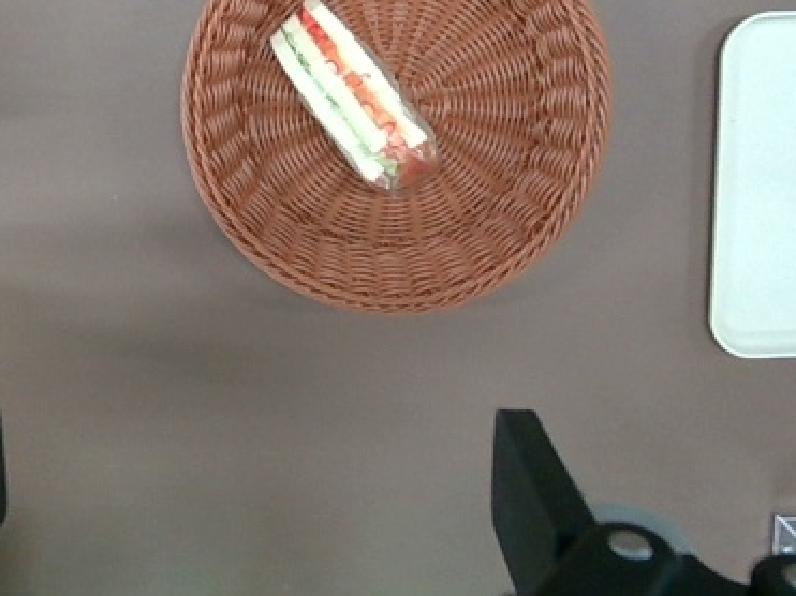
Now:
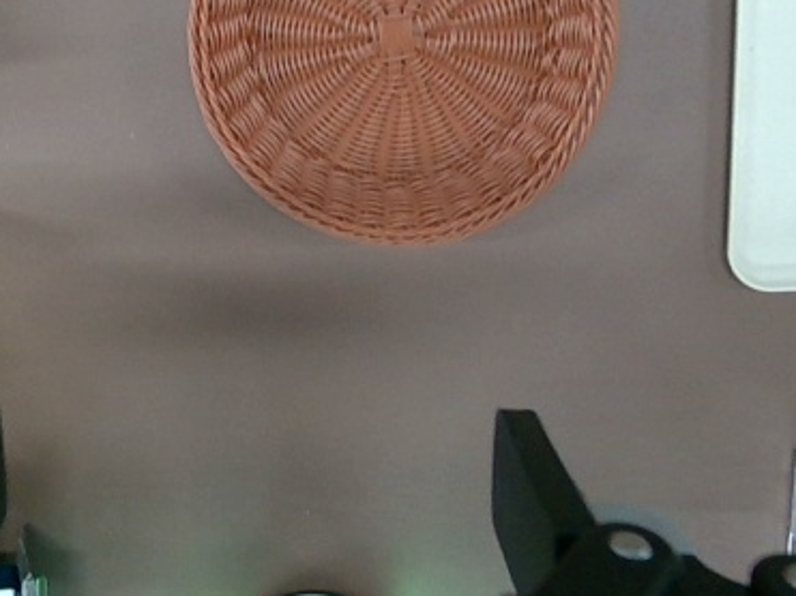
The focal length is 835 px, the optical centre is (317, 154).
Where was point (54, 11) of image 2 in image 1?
[37, 68]
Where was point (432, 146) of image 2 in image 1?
[423, 213]
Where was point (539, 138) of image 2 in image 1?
[531, 206]
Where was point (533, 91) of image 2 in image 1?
[524, 159]
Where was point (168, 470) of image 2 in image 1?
[141, 545]
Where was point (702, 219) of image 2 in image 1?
[686, 287]
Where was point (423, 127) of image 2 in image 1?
[415, 193]
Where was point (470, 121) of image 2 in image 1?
[462, 187]
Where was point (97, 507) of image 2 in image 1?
[64, 584]
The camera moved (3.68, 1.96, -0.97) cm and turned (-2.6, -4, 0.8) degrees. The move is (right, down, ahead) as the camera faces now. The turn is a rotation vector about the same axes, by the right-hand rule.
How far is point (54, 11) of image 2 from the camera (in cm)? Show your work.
In image 1: (37, 68)
Lens distortion: small
Without the rotation = (37, 68) rotated by (2.6, 4, -0.8) degrees = (98, 35)
Disparity in x = 98 - 54 = 44 px
Pixels from centre = 98 - 317 = -219 px
Depth = (focal length * move right - pixels from centre * move ahead) / disparity = (835 * 3.68 - (-219) * (-0.97)) / 44 = (3072.8 - 212.43) / 44 = 2860.37 / 44 = 65.0 cm
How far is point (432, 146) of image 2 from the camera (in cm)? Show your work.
In image 1: (423, 213)
Lens distortion: small
Without the rotation = (423, 213) rotated by (2.6, 4, -0.8) degrees = (483, 174)
Disparity in x = 483 - 432 = 51 px
Pixels from centre = 483 - 317 = 166 px
Depth = (focal length * move right - pixels from centre * move ahead) / disparity = (835 * 3.68 - 166 * (-0.97)) / 51 = (3072.8 - (-161.02)) / 51 = 3233.82 / 51 = 63.4 cm
